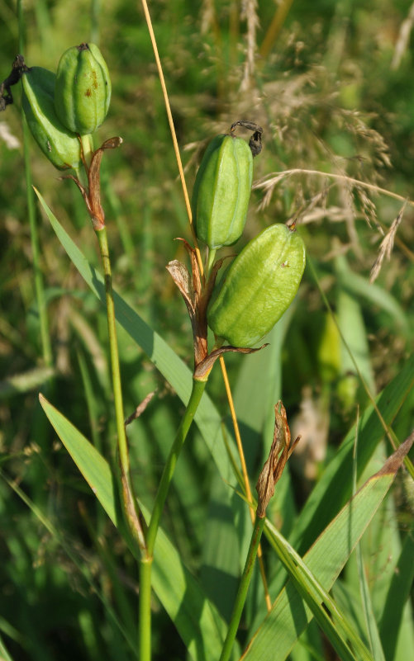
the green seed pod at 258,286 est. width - 2.1 centimetres
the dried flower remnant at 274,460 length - 3.6 centimetres
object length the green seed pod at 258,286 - 3.8 centimetres
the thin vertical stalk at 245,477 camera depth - 34.9 centimetres
